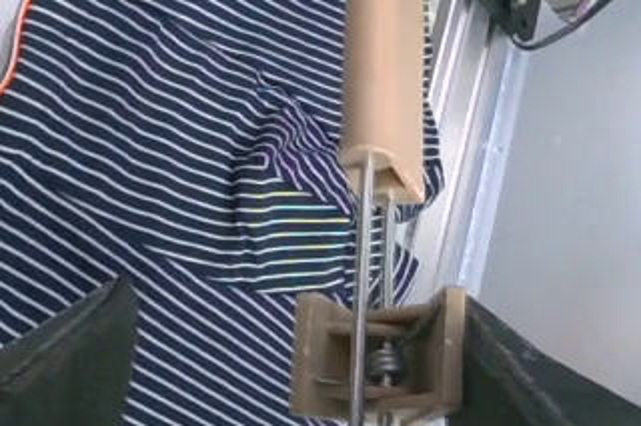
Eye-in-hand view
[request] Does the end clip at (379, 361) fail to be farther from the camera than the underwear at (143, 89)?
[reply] Yes
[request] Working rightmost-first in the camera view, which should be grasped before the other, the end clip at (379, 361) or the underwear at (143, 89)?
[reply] The end clip
